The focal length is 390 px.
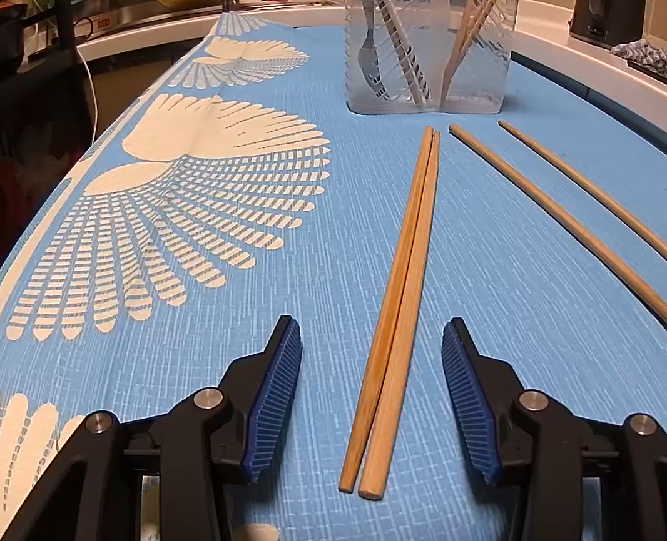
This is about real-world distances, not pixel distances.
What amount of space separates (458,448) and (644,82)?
0.399 meters

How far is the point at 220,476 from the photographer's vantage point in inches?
2.83

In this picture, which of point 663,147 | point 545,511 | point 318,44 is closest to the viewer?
point 545,511

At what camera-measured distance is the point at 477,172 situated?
21.0cm

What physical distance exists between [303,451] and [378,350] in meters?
0.042

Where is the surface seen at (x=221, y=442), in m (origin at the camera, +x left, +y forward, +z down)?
(0.025, 0.076, 0.038)

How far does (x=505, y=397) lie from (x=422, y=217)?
0.112 meters

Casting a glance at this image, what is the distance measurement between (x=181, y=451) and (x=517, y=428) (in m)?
0.070

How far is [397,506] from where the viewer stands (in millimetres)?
85

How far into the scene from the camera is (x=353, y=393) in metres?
0.113

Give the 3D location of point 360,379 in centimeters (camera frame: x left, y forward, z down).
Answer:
(-0.8, 11.7, 3.4)

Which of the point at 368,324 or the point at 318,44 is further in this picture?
the point at 318,44

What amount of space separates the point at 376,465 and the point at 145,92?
36.6 cm

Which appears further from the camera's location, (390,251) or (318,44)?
(318,44)

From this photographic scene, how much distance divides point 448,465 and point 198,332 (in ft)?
0.304

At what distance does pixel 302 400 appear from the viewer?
11.2 cm

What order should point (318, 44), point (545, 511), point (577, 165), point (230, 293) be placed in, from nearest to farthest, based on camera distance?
1. point (545, 511)
2. point (230, 293)
3. point (577, 165)
4. point (318, 44)

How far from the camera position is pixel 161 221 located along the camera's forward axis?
17.4 centimetres

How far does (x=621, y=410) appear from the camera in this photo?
0.094 m

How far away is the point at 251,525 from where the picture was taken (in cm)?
8.1

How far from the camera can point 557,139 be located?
254mm

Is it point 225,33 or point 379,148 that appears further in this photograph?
point 225,33

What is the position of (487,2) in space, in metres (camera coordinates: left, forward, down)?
(-0.118, 0.231, -0.211)
